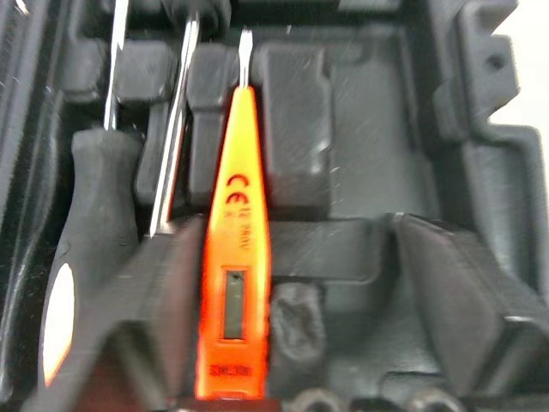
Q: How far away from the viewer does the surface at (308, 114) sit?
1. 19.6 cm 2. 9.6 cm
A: 2.
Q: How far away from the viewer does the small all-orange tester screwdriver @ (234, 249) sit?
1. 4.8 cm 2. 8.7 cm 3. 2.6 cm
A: 2.
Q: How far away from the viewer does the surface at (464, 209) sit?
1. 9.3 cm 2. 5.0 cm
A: 1.
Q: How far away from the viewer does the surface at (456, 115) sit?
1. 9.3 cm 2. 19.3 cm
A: 1.
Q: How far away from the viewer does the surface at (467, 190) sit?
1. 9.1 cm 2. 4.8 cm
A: 1.
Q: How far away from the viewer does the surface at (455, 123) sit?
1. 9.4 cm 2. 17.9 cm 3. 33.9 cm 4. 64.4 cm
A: 1.
